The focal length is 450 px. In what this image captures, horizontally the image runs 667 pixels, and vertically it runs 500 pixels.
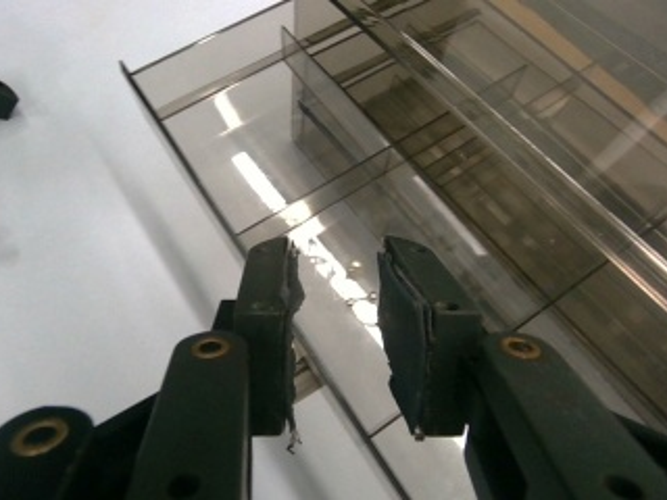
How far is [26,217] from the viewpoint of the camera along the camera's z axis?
233 mm

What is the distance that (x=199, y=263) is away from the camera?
0.753 ft

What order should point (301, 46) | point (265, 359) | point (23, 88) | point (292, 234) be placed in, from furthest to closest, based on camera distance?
point (23, 88), point (292, 234), point (301, 46), point (265, 359)

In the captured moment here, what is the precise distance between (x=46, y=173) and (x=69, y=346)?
0.105 m

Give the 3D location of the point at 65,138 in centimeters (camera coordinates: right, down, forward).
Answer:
(-15.9, -6.6, 25.6)

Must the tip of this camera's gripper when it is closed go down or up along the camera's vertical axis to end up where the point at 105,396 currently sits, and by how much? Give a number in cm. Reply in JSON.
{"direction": "down", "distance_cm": 6.1}

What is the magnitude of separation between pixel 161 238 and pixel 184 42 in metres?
0.147

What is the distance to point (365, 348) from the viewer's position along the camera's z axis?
0.717 ft

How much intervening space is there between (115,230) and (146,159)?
0.155 feet

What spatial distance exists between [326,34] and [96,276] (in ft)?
0.527

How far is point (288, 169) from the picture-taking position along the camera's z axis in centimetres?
25.7

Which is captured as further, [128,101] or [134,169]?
[128,101]

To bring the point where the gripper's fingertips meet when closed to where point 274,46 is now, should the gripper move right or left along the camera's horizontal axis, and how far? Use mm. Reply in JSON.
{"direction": "left", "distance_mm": 25}

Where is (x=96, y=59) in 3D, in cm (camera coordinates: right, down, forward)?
(-15.6, -12.6, 28.5)

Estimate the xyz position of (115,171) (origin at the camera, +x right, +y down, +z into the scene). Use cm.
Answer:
(-12.5, -4.5, 24.9)

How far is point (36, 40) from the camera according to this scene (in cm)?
28.8

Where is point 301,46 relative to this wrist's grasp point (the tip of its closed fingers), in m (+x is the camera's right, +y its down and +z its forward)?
(-0.013, -0.090, 0.072)

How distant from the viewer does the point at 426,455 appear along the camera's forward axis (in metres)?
0.201

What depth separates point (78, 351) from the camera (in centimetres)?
20.6

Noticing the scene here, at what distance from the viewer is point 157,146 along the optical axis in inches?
10.15

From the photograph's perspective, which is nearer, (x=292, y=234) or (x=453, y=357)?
(x=453, y=357)

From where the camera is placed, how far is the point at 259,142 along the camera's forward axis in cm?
26.4

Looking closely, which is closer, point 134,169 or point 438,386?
point 438,386

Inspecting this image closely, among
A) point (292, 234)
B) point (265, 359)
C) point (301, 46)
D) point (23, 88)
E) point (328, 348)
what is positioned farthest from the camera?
point (23, 88)

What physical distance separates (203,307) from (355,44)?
14.4 centimetres

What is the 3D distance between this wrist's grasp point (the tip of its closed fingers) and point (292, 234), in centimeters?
13.0

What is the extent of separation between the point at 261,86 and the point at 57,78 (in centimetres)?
13.2
